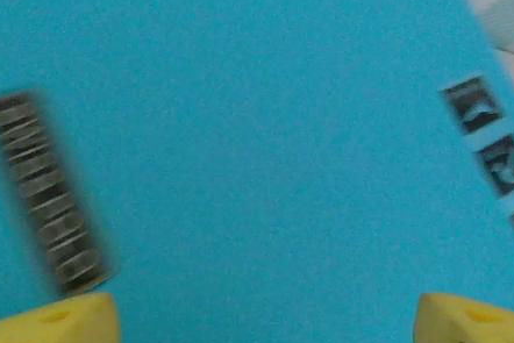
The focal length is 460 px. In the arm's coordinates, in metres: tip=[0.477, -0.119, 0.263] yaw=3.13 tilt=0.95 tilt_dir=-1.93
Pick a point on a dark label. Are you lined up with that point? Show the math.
Dark label: at (475, 106)
Spot straight below the gripper: (209, 326)
Gap right in the image: about 0.110 m
Gap up in the image: about 0.086 m
Image right, in the arm's axes = (cos(yaw), sin(yaw)) = (cos(3.13), sin(3.13)) = (-1.000, 0.012)
Image up, in the arm's axes = (-sin(yaw), cos(yaw)) = (-0.012, -1.000)
Move = gap right * image right + gap up * image up = 0.110 * (-1.000, 0.012) + 0.086 * (-0.012, -1.000) = (-0.111, -0.085) m
New position = tip + move = (0.477, -0.119) + (-0.111, -0.085) = (0.366, -0.204) m
Length of the move = sqrt((-0.111)^2 + (-0.085)^2) = 0.140 m
Lined up (within 0.02 m)? 0.140 >= 0.02, so no
